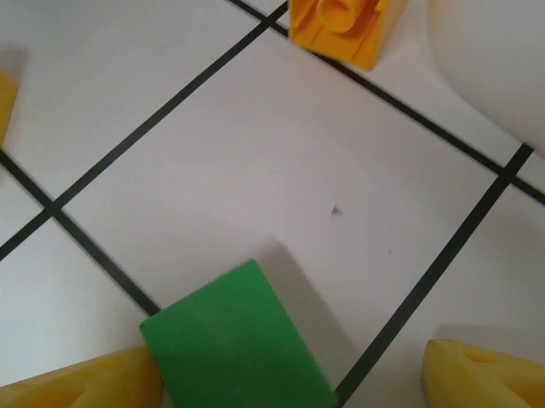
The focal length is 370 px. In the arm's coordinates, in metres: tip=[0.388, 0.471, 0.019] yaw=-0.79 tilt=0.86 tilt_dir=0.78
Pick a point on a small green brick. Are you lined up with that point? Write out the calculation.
Small green brick: at (237, 358)
Going straight down, the gripper lands at: (291, 362)
Offset right in the picture ≈ -0.013 m
Offset up in the picture ≈ 0.000 m
Picture right, in the arm's axes = (cos(yaw), sin(yaw)) = (cos(-0.79), sin(-0.79)) = (0.704, -0.710)
Picture up, in the arm's axes = (-sin(yaw), cos(yaw)) = (0.710, 0.704)
Move = offset right · picture right + offset up · picture up = -0.013 · (0.704, -0.710) + 0.000 · (0.710, 0.704) = (-0.009, 0.009) m
Target = tip + move = (0.388, 0.471) + (-0.009, 0.009) = (0.379, 0.480) m
Distance to move = √((-0.009)² + 0.009²) = 0.013 m
Lined up (within 0.02 m)? 0.013 < 0.02, so yes
